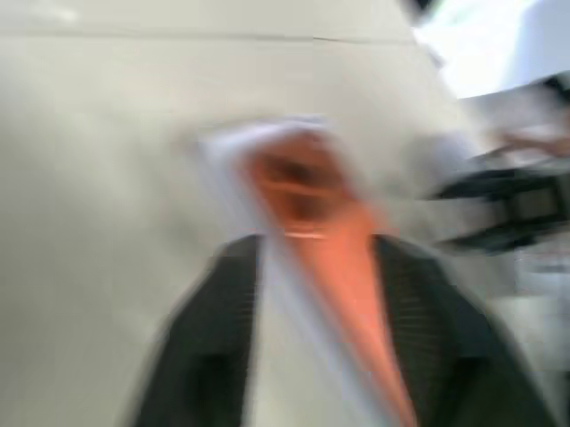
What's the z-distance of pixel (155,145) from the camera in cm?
16 cm from the camera.

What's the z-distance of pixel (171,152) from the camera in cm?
16 cm from the camera.

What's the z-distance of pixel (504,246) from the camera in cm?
27 cm from the camera.

